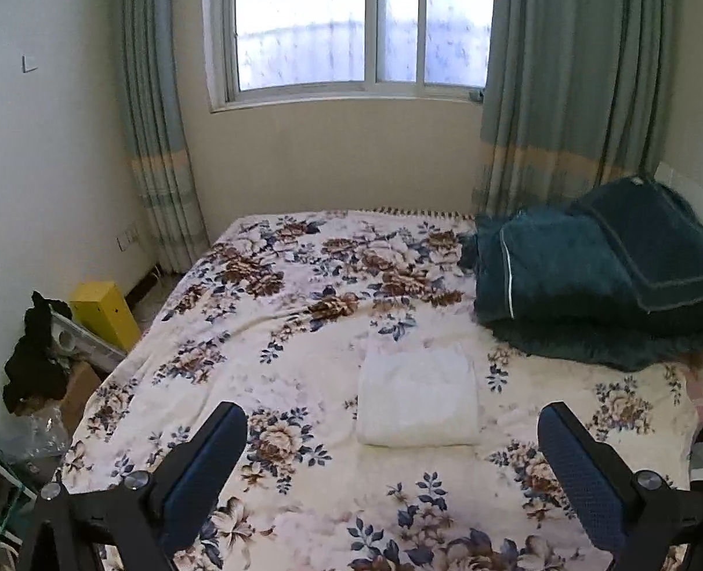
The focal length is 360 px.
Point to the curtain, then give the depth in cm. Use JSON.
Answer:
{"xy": [566, 57], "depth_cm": 102.9}

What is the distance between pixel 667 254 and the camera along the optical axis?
2.126 feet

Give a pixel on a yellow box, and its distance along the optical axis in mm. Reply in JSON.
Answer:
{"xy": [104, 315], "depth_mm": 1391}

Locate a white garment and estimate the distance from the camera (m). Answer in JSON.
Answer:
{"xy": [416, 396], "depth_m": 0.712}

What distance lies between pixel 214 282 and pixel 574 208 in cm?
128.1

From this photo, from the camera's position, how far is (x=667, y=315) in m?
0.607

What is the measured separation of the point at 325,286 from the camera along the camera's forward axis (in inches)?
43.70

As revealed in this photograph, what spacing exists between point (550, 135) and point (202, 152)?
174.5 cm

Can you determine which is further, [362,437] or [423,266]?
[423,266]

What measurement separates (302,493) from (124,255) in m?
1.872

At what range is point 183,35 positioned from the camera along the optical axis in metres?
1.358

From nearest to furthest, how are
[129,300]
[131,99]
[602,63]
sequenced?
[602,63] → [131,99] → [129,300]

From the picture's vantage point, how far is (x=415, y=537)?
19.91 inches

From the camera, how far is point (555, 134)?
4.077ft

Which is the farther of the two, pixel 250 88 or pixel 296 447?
pixel 250 88

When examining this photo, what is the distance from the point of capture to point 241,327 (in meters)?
0.980

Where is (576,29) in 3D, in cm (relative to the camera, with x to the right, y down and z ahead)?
(87.9, -108.2, 95.1)

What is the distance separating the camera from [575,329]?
2.531 ft

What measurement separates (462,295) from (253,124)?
4.322 ft

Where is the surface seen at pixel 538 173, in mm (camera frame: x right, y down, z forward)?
(824, -518, 1376)

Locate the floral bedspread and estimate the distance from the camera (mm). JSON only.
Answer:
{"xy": [295, 347], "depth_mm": 913}
